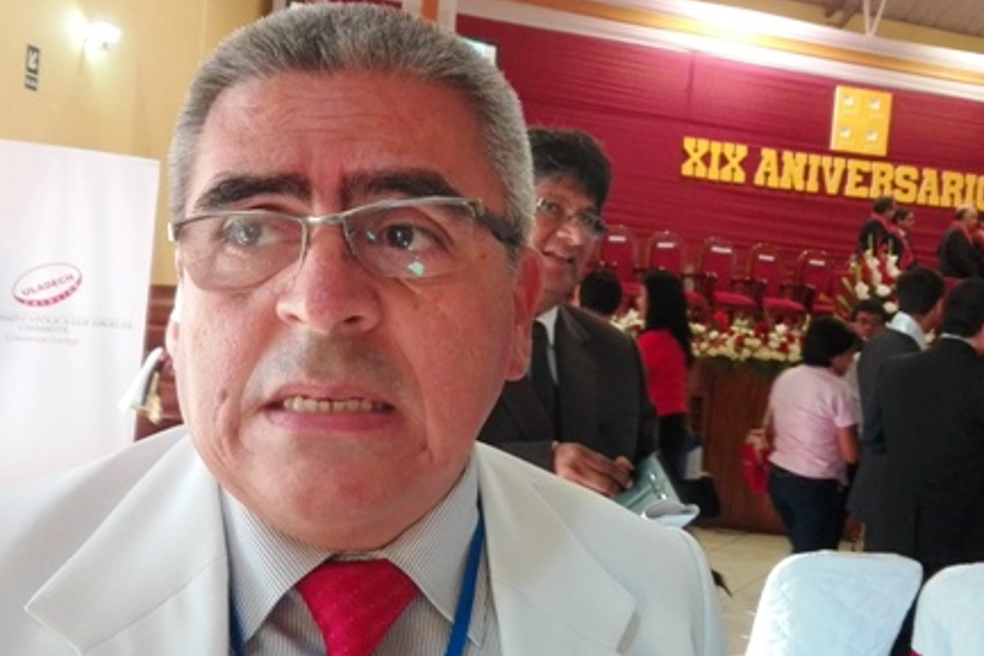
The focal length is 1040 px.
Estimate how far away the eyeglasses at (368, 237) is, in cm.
49.5
